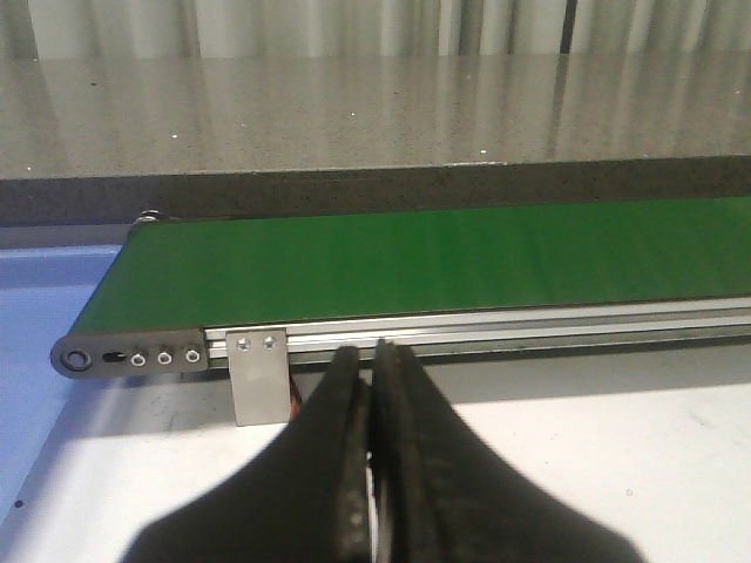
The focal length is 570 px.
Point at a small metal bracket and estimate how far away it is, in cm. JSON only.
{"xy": [259, 375], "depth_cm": 33.8}
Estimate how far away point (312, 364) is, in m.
0.368
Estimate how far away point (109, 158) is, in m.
0.519
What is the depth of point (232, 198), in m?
0.498
